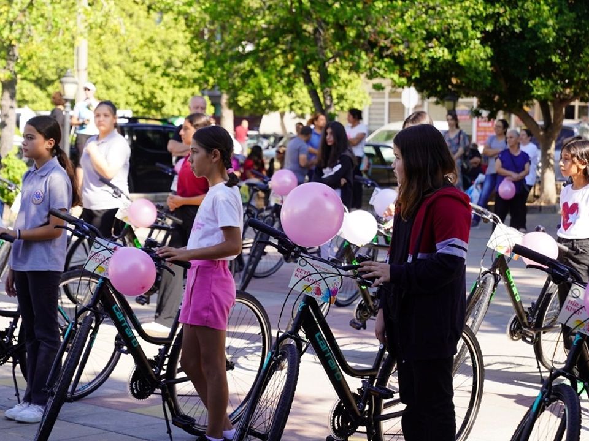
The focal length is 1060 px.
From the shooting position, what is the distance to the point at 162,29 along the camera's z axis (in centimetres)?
4483

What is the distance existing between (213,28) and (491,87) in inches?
267

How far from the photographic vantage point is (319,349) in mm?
4958

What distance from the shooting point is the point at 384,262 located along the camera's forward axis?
14.9 ft

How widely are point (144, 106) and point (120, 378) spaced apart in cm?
4179

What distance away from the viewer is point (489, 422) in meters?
6.39

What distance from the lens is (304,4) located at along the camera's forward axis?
73.1ft

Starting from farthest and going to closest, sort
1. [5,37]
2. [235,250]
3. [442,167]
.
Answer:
[5,37] > [235,250] > [442,167]

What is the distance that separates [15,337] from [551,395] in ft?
11.3

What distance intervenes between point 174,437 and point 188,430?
8.2 inches

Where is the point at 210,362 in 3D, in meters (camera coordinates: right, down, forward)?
(-0.42, 0.72, 5.31)

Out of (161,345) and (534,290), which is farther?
(534,290)

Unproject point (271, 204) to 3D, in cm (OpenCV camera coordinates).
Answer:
(-29, -20, 1315)

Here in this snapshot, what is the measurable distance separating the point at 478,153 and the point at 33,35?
936cm

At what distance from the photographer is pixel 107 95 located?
4716 cm

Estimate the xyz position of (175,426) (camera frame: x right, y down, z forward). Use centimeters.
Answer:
(-68, 119, 606)

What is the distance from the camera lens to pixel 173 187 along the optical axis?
9692 mm

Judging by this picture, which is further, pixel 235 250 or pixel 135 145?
pixel 135 145

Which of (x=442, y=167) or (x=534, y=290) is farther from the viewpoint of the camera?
(x=534, y=290)

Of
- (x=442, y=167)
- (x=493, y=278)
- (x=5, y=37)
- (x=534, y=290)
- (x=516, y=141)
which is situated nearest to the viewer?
(x=442, y=167)

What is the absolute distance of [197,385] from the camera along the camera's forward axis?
5.43m

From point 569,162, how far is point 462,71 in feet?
55.4

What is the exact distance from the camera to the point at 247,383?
21.6 feet
